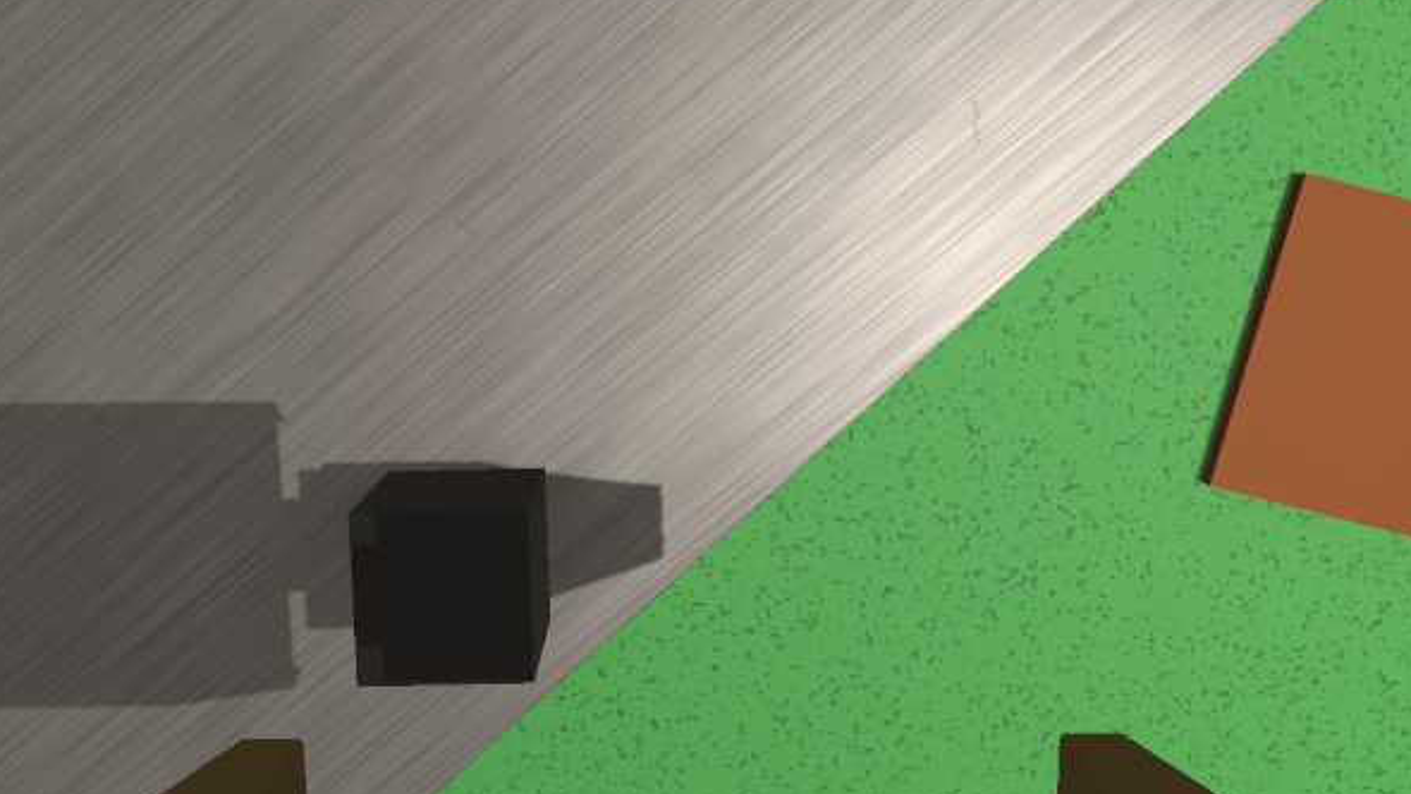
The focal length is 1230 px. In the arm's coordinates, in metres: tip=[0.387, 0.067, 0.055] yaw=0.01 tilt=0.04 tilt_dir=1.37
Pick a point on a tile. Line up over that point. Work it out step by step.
Tile: at (1333, 364)
Where the gripper would land: (672, 522)
Error right in the picture ≈ 0.151 m
Error up in the picture ≈ 0.036 m
Picture right, in the arm's axes = (cos(yaw), sin(yaw)) = (cos(0.01), sin(0.01)) = (1.000, 0.010)
Picture up, in the arm's axes = (-sin(yaw), cos(yaw)) = (-0.010, 1.000)
Move = error right × picture right + error up × picture up = 0.151 × (1.000, 0.010) + 0.036 × (-0.010, 1.000) = (0.151, 0.038) m
New position = tip + move = (0.387, 0.067) + (0.151, 0.038) = (0.538, 0.105) m
Distance to move = √(0.151² + 0.038²) = 0.156 m
Already lined up (within 0.02 m)? 0.156 ≥ 0.02, so no
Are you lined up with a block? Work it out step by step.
Block: at (450, 577)
Where the gripper would land: (672, 522)
Error right in the picture ≈ -0.046 m
Error up in the picture ≈ -0.001 m
Picture right, in the arm's axes = (cos(yaw), sin(yaw)) = (cos(0.01), sin(0.01)) = (1.000, 0.010)
Picture up, in the arm's axes = (-sin(yaw), cos(yaw)) = (-0.010, 1.000)
Move = error right × picture right + error up × picture up = -0.046 × (1.000, 0.010) + (-0.001) × (-0.010, 1.000) = (-0.046, -0.001) m
New position = tip + move = (0.387, 0.067) + (-0.046, -0.001) = (0.341, 0.066) m
Distance to move = √((-0.046)² + (-0.001)²) = 0.046 m
Lined up (within 0.02 m)? 0.046 ≥ 0.02, so no
